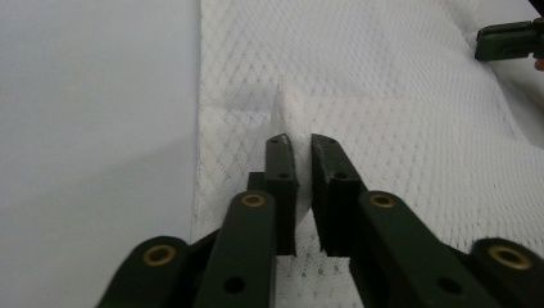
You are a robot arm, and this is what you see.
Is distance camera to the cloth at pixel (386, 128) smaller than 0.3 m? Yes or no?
Yes

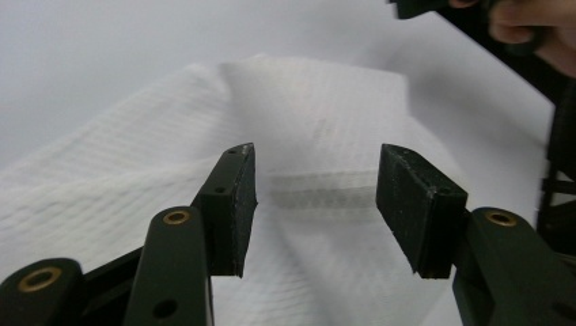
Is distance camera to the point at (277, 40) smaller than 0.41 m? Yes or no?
Yes

